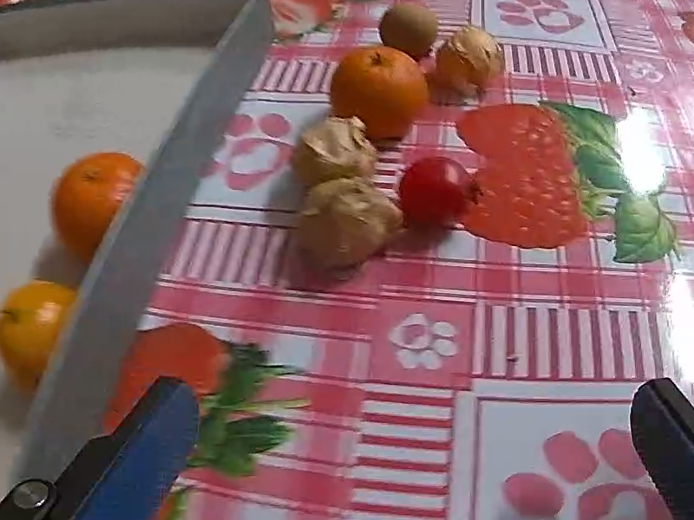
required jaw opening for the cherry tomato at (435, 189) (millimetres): 24
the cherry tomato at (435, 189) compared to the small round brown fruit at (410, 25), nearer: cherry tomato
